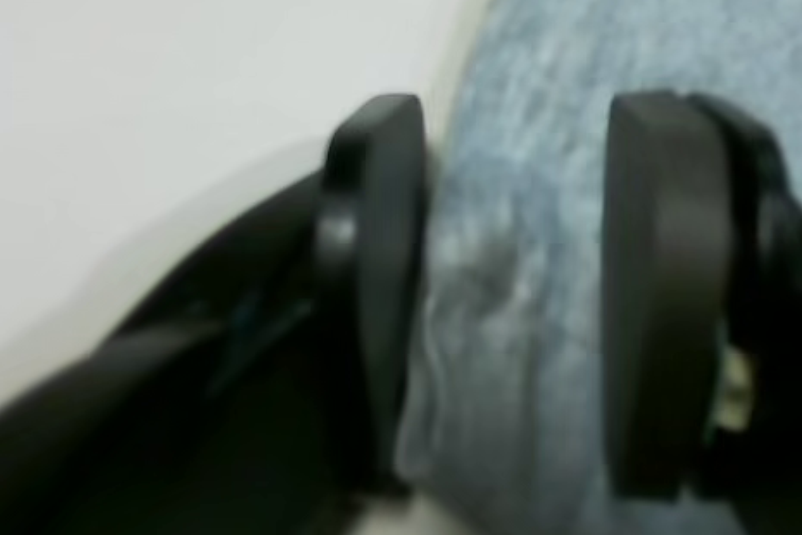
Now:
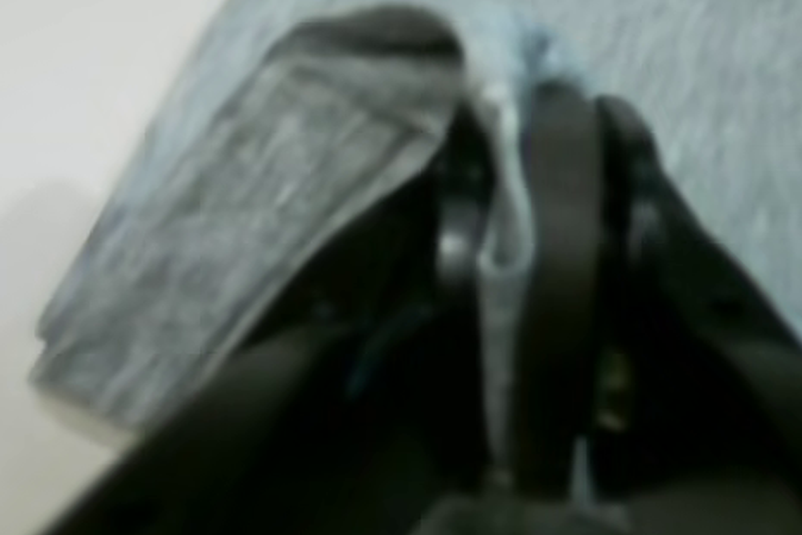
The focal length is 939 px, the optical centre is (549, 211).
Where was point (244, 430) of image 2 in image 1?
on the gripper
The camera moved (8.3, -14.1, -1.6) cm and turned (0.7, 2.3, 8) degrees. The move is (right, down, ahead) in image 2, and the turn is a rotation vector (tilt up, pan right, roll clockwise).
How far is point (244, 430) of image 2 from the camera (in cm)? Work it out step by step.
In image 1: it moves with the camera, so can't triangulate
Depth ≈ 7.1 cm
